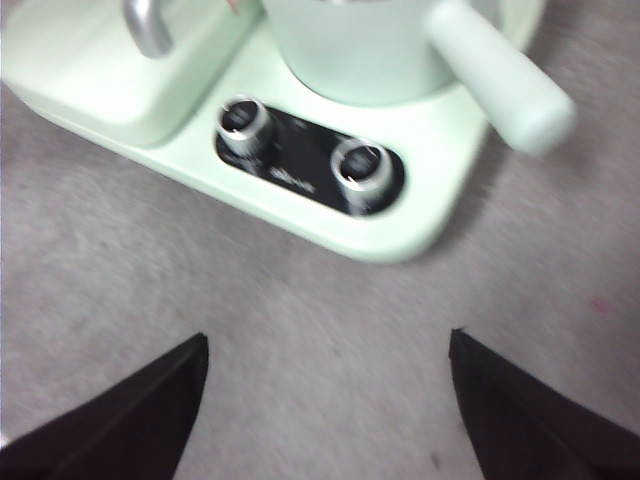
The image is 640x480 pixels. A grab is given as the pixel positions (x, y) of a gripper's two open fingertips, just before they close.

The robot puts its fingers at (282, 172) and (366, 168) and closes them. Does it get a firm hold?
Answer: No

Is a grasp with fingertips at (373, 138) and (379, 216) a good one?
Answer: Yes

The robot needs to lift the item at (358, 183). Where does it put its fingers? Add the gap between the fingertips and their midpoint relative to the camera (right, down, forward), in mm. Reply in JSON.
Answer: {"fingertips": [[320, 186], [408, 169]], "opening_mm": 53, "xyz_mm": [21, -36, 269]}

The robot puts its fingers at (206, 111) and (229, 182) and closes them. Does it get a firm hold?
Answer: No

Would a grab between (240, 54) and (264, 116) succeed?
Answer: No

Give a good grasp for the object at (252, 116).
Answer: [[211, 152], [287, 113]]

